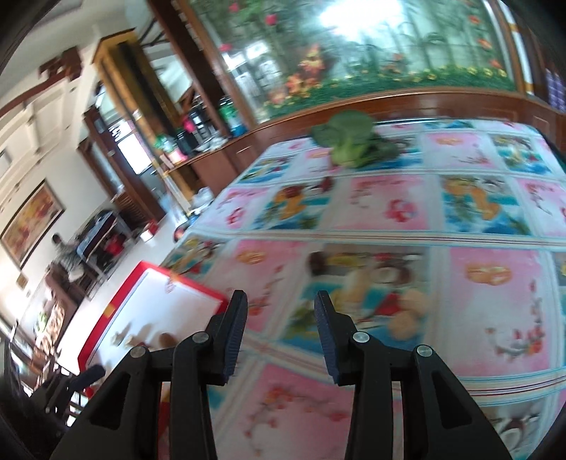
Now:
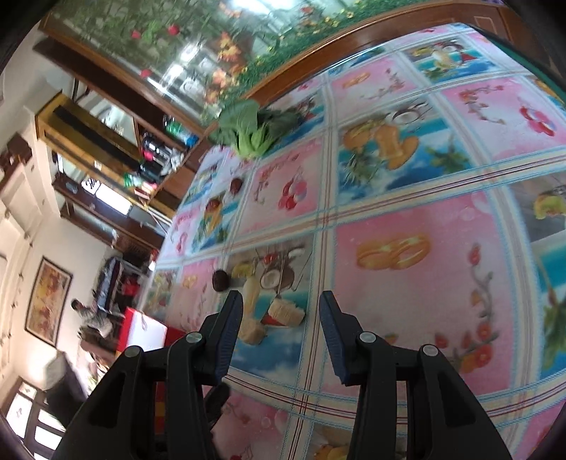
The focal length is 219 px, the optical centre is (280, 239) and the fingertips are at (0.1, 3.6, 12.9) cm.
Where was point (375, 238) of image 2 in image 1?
[478, 262]
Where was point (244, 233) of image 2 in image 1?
[343, 228]
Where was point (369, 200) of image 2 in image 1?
[471, 235]
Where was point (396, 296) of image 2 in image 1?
[493, 302]
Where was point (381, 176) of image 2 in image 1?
[478, 222]
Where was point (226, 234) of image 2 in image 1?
[316, 223]
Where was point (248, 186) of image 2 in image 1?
[341, 189]
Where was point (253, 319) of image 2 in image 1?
[365, 308]
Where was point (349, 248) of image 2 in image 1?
[460, 264]
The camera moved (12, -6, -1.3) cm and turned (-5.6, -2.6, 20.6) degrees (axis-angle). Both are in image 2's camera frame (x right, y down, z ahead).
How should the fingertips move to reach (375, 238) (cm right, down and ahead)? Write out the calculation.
Same point in image 1: (478, 262)
Lens distortion: too large to triangulate
Depth: about 14.6 cm
Right of the camera: about 6.8 cm
Down from the camera: about -0.1 cm
From the fingertips = (right, down, depth) - fingertips = (6.8, -0.1, 14.6) - (0.1, 3.6, 12.9) = (6.7, -3.7, 1.7) cm
Would closing now pinch that exact spot? no
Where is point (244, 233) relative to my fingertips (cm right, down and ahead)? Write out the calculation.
Same point in image 1: (343, 228)
Lens distortion: small
With the camera's turn undone = (343, 228) rotated by (5.6, 2.6, -20.6) degrees = (343, 183)
Parallax in x = 343 - 244 = 99 px
Pixels from centre = 343 - 280 = 63 px
Depth = (focal length * move right - pixels from centre * move ahead) / parallax = (219 * 12 - 63 * (-1.3)) / 99 = (2628 - (-81.9)) / 99 = 2709.9 / 99 = 27.4 cm
Right of the camera = (x - centre x) * depth / focal length = (244 - 280) * 27.4 / 219 = -4.5 cm
Down from the camera = (y - centre y) * depth / focal length = (233 - 239) * 27.4 / 219 = -0.8 cm
From the fingertips = (right, down, depth) - fingertips = (-4.5, -0.8, 27.4) - (0.1, 3.6, 12.9) = (-4.6, -4.4, 14.5) cm
Would closing now pinch that exact spot? no
